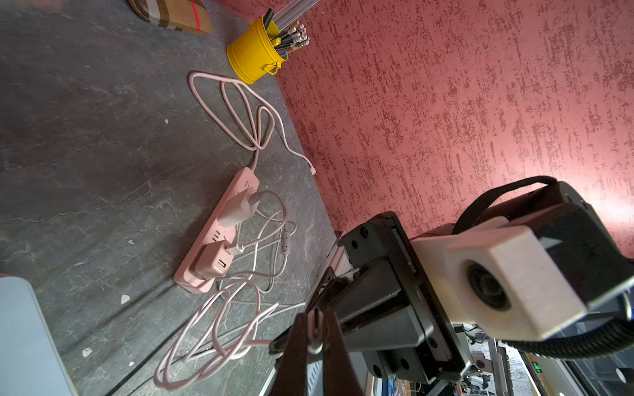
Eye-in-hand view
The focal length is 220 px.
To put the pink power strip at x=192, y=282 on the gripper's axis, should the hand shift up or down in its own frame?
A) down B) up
A
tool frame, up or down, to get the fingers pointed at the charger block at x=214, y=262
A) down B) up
A
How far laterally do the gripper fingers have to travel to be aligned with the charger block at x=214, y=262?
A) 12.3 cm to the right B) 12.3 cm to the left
B
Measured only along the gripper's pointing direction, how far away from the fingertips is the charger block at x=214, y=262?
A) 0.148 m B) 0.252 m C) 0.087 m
A
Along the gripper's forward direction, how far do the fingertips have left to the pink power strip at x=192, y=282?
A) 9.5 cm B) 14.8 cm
B
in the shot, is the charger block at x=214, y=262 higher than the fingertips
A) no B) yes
B
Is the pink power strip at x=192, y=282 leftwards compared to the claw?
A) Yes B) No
A
